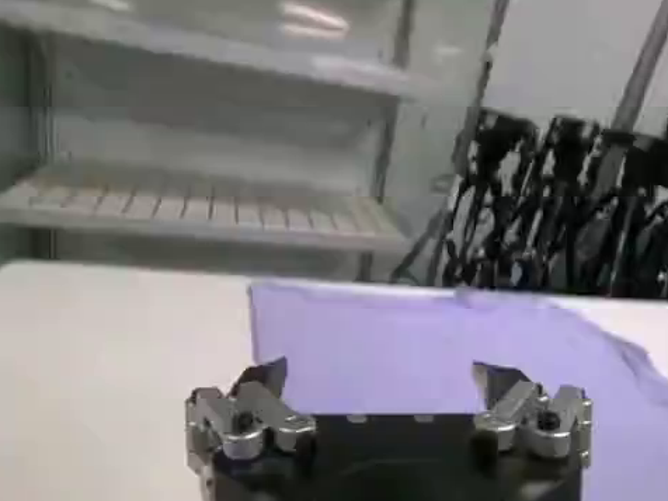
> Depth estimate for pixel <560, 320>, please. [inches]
28.6 in
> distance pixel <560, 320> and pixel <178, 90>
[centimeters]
107.3 cm
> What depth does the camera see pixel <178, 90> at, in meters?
1.244 m
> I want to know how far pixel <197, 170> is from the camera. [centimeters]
133.3 cm
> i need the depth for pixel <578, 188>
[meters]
1.481 m
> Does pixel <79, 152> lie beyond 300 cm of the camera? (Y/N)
N
